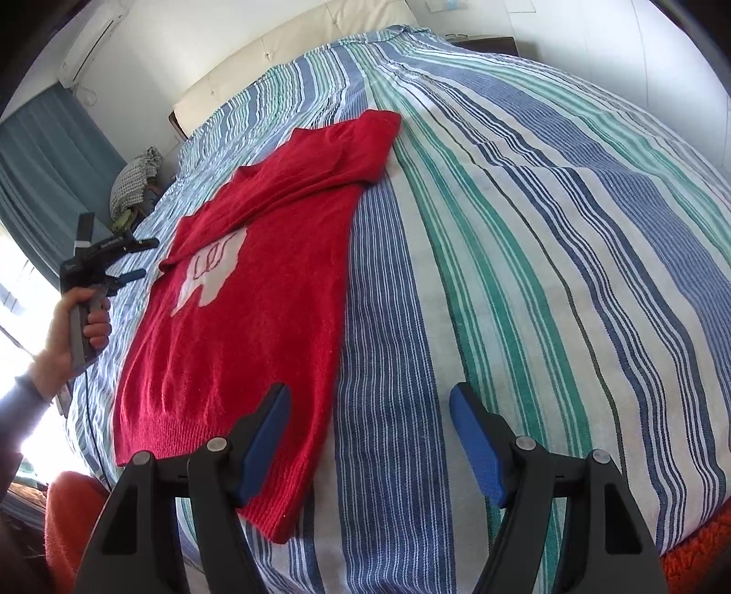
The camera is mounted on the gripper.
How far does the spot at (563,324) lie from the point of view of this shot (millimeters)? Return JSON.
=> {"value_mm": 106}
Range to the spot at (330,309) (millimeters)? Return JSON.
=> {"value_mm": 155}
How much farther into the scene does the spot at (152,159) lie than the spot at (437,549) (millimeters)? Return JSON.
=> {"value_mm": 1356}
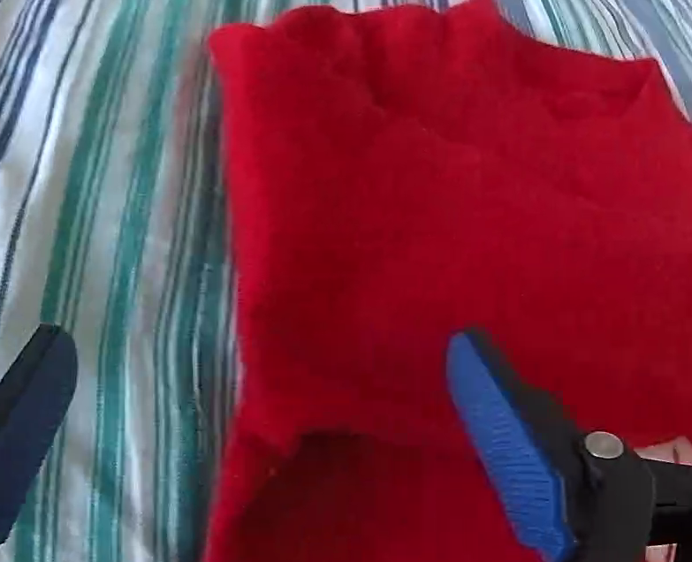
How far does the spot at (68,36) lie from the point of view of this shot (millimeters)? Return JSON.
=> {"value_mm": 164}
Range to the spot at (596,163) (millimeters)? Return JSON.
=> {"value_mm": 247}
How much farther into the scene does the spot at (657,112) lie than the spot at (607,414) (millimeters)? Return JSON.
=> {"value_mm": 97}
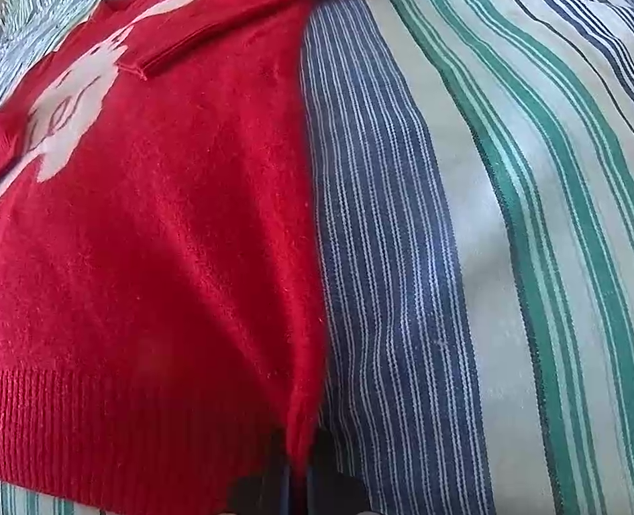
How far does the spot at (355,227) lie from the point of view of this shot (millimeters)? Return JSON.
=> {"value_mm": 118}
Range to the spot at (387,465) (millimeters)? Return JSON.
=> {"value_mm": 86}
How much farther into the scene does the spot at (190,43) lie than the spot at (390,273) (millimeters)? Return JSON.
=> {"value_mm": 90}
